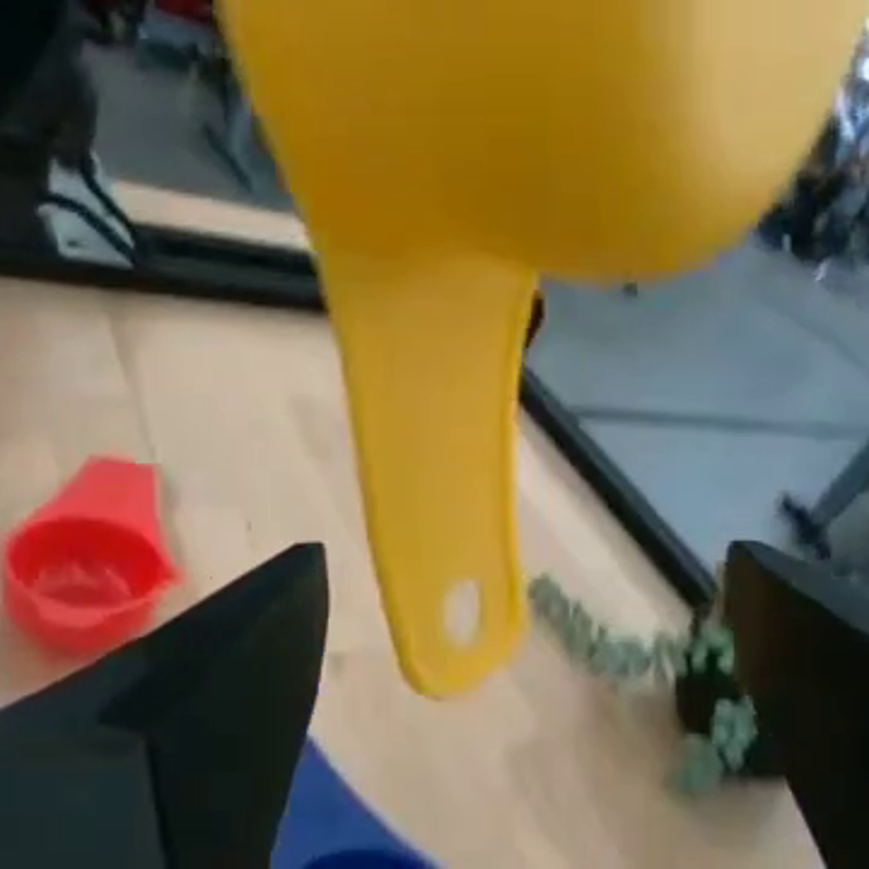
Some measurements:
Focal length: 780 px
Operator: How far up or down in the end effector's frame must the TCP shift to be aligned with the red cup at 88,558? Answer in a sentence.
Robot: The up/down offset of the red cup at 88,558 from the tool axis, in the end effector's frame, is 9.9 centimetres down.
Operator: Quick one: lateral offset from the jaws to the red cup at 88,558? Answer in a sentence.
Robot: The side offset from the fingertips to the red cup at 88,558 works out to 15.5 centimetres left.
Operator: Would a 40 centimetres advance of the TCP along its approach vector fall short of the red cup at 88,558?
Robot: no
